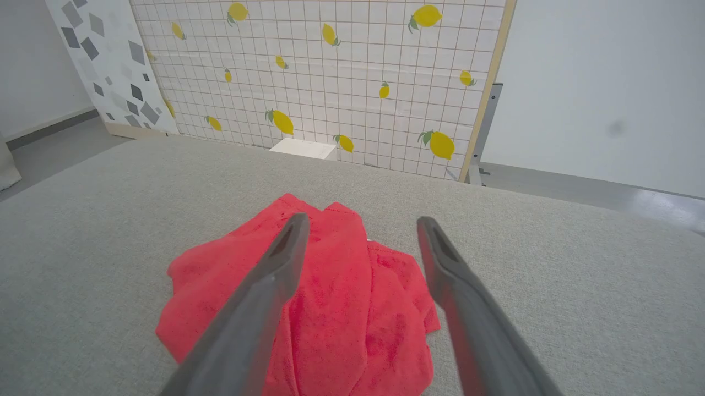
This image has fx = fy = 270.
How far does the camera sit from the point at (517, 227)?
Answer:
about 33.9 cm
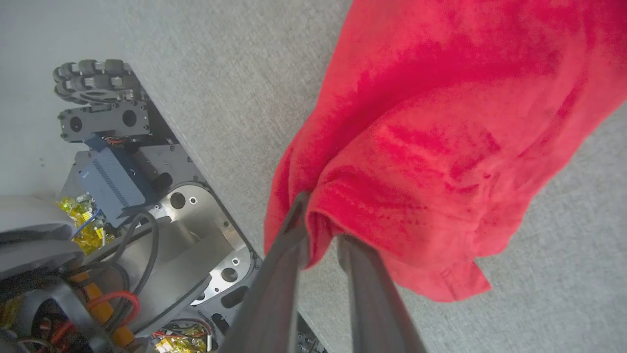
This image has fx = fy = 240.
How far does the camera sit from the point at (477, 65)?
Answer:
about 9.8 cm
